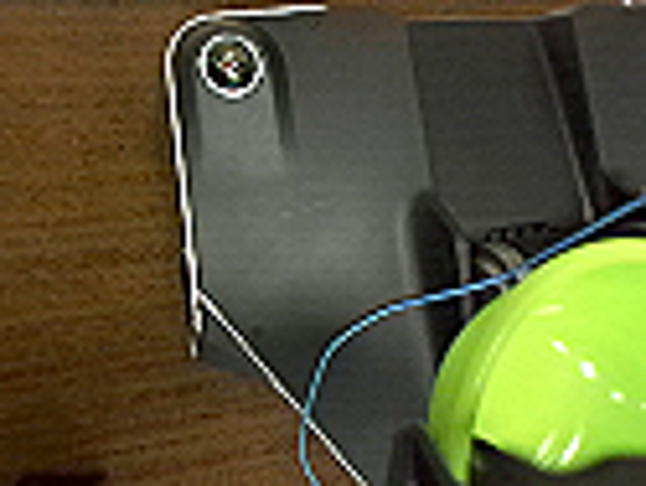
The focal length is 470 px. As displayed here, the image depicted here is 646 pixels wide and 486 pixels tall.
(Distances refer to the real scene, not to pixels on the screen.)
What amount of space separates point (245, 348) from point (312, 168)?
0.168 m

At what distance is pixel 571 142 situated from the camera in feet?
1.652

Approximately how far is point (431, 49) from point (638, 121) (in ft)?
0.787

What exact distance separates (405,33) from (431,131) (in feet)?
0.328

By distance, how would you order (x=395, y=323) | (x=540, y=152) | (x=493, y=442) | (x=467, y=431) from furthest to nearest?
(x=540, y=152)
(x=395, y=323)
(x=493, y=442)
(x=467, y=431)

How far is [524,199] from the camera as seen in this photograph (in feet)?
1.609

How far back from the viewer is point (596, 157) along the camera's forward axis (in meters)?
0.482

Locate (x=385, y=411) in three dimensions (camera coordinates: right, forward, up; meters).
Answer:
(0.054, 0.401, -0.145)

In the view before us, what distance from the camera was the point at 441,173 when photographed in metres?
0.481

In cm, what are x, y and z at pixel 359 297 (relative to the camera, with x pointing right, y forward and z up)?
(3.2, 40.9, -4.8)

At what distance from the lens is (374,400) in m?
0.401

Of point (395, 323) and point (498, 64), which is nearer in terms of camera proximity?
point (395, 323)

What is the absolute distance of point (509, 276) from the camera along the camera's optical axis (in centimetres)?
35.4

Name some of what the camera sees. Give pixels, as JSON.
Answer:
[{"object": "lime-green bowl", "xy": [612, 354]}]

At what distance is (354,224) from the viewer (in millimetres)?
421

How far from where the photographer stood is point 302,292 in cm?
40.5

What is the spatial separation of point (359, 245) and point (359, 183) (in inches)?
2.27

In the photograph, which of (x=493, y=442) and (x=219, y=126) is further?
(x=219, y=126)
